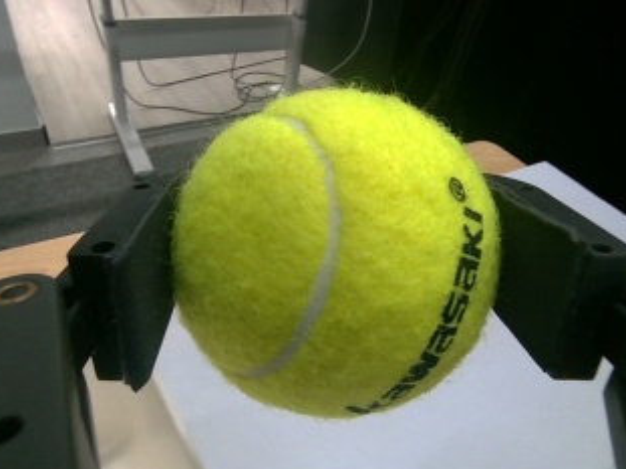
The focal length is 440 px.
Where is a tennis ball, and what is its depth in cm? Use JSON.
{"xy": [337, 220], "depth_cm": 5.9}
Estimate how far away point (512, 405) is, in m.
0.340
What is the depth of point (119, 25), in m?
1.454
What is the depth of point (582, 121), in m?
1.229
